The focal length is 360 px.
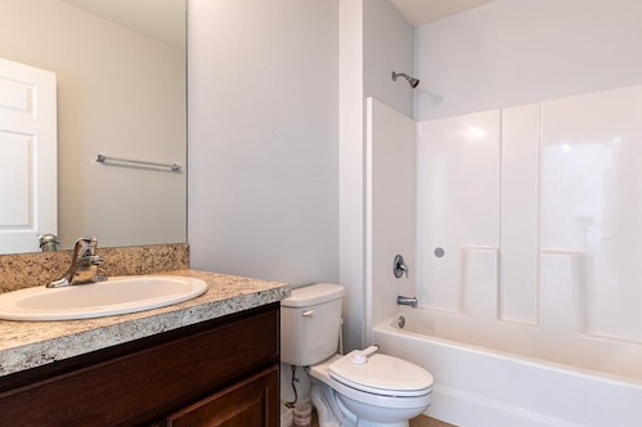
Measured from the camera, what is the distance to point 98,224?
1.16m

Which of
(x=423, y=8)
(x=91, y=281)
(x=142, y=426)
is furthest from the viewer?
(x=423, y=8)

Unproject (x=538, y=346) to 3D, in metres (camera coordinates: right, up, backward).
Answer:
(1.33, -0.82, -2.17)

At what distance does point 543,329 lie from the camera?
2168 millimetres

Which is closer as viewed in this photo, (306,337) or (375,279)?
(306,337)

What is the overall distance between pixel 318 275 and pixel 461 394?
975 mm

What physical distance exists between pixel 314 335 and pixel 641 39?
2385 mm

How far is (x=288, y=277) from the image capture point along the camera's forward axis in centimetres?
184

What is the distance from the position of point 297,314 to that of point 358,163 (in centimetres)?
98

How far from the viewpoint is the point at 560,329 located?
2.12m

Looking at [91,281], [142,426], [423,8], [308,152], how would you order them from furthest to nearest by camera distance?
1. [423,8]
2. [308,152]
3. [91,281]
4. [142,426]

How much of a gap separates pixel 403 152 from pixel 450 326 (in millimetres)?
1248

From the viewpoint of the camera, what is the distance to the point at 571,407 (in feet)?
5.26

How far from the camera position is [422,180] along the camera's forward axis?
2678 mm

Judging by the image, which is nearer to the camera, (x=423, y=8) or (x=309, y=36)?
(x=309, y=36)

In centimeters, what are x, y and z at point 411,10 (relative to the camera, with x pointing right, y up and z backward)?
(63, 141, -252)

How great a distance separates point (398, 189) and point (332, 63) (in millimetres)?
911

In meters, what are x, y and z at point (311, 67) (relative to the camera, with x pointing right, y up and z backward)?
(-0.05, 0.81, -2.02)

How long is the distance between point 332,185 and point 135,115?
1162 mm

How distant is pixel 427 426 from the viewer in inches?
73.6

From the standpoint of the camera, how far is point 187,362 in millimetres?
812

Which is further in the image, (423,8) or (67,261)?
(423,8)

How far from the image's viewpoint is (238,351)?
932mm
